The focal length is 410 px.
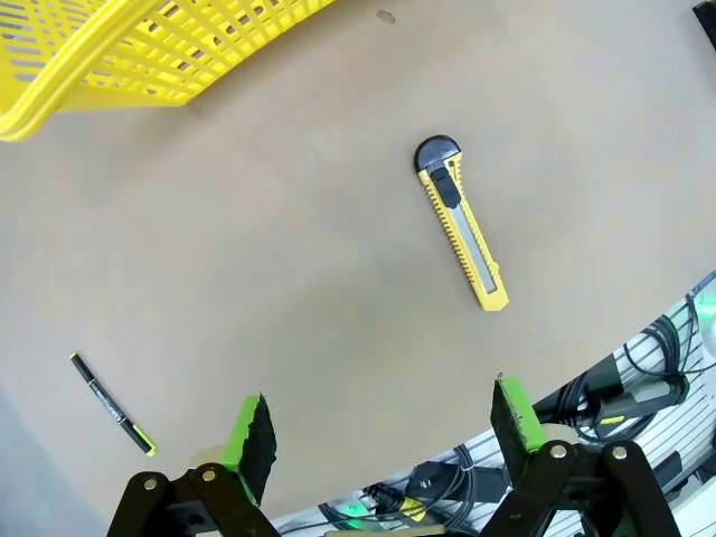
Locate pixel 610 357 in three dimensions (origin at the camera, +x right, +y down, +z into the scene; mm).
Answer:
(344, 116, 466)

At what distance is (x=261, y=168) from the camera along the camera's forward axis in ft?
0.99

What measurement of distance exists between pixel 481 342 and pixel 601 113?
0.743ft

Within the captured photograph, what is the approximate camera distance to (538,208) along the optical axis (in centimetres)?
30.3

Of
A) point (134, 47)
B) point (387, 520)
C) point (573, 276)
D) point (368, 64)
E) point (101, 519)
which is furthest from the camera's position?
point (387, 520)

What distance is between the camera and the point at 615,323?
322 millimetres

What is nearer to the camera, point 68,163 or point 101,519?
point 68,163

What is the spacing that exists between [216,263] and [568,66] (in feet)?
1.12

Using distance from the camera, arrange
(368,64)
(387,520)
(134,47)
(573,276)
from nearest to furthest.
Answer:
(134,47) < (368,64) < (573,276) < (387,520)

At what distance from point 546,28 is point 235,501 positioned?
373mm

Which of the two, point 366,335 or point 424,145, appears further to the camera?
point 366,335

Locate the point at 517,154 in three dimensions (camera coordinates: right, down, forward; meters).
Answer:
(0.127, -0.093, 0.295)

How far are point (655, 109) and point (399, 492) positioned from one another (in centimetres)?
56.5

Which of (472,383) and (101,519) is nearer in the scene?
(472,383)

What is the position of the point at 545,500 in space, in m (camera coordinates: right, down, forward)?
(0.042, 0.051, 0.073)

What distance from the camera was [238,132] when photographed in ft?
0.97

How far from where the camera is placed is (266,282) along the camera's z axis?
0.32 meters

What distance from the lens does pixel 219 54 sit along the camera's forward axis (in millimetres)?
237

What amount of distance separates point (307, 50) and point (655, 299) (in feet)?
1.26

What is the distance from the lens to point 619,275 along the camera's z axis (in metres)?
0.31

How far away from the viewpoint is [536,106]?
28.6cm

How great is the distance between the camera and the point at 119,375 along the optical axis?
34.5 cm
